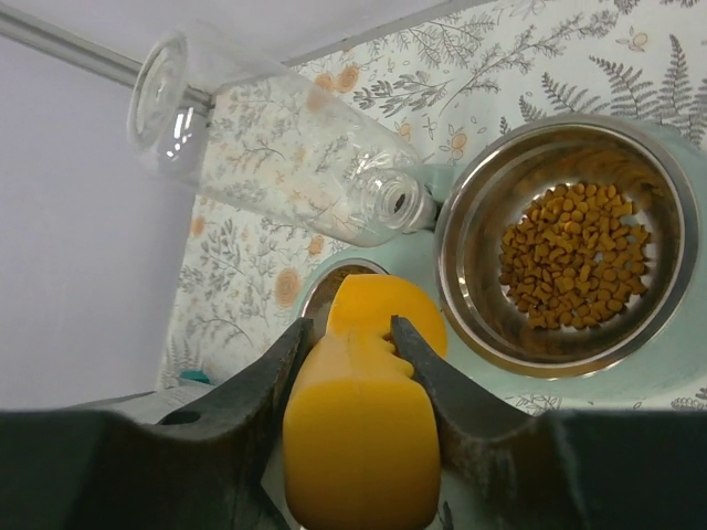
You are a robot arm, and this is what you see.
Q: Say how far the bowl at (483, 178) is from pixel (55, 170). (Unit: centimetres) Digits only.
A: 57.8
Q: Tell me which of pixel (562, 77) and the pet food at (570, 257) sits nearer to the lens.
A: pet food at (570, 257)
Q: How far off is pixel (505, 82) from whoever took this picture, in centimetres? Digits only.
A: 33.7
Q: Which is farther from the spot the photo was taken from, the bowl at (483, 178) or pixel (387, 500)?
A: bowl at (483, 178)
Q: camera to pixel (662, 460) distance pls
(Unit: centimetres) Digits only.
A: 3.1
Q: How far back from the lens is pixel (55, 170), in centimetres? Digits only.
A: 61.6
